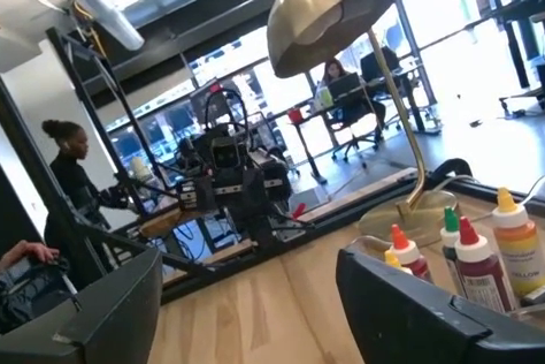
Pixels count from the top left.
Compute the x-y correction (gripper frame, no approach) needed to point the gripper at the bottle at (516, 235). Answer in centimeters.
You'd move 28.0 centimeters to the right and 10.0 centimeters down.
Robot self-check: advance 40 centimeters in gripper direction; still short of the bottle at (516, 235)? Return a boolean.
false
